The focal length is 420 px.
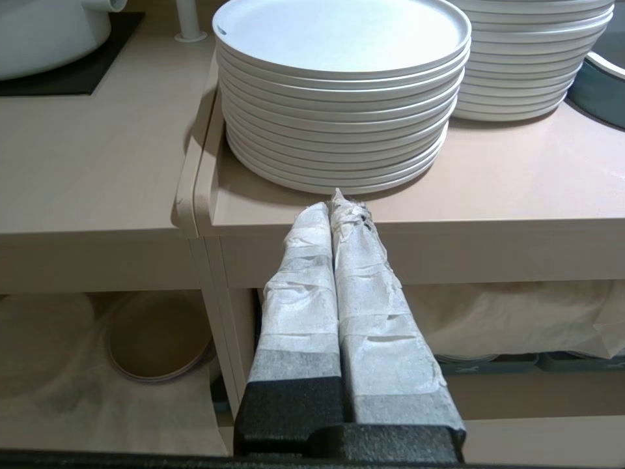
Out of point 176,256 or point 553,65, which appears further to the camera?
point 553,65

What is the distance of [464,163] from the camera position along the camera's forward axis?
0.45 m

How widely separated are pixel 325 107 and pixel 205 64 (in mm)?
369

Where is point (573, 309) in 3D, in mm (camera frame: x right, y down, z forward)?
(411, 118, 675)

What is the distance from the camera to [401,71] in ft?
1.06

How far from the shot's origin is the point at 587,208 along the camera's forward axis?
0.40 m

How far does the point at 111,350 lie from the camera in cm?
71.3

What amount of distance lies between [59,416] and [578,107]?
0.90 metres

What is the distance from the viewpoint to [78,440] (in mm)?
695

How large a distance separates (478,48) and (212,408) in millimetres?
651

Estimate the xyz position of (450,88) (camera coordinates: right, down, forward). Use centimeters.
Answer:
(11.9, -12.7, 36.8)

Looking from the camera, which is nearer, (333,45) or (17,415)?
(333,45)

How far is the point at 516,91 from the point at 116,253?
456mm

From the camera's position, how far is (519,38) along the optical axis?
431mm

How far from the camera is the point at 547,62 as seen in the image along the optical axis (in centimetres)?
45.3

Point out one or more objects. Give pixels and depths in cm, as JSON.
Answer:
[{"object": "grey-brown plate", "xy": [157, 335], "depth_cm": 74.9}]

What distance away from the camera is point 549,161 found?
1.490ft
